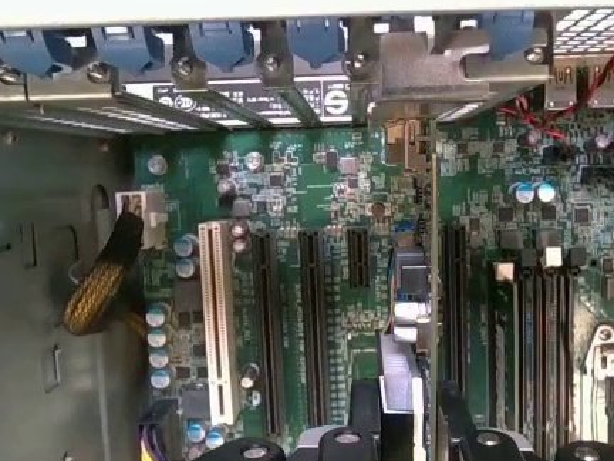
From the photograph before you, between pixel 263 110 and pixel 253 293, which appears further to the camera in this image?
pixel 253 293

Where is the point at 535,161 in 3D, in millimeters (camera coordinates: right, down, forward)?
(98, -30, 232)

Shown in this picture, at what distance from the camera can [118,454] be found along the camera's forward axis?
239 millimetres

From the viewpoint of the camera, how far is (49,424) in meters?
0.193

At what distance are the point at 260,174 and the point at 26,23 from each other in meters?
0.154

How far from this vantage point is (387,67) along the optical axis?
0.125 metres

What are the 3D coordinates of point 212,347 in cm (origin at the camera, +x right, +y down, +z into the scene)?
(-3.9, 4.9, 24.0)

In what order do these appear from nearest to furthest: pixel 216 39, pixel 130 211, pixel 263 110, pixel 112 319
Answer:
pixel 216 39 < pixel 263 110 < pixel 130 211 < pixel 112 319

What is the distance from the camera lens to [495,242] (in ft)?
0.777

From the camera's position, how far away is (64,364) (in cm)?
20.4

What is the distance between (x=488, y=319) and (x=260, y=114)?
0.132m

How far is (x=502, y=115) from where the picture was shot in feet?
0.758

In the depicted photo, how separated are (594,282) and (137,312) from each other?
201 mm

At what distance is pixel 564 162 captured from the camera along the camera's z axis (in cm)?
23.0

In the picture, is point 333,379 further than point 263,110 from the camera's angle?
Yes

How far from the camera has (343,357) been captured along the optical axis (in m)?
0.248

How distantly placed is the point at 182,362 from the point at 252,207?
75mm

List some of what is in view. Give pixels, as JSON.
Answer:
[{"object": "gpu", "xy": [402, 306]}]
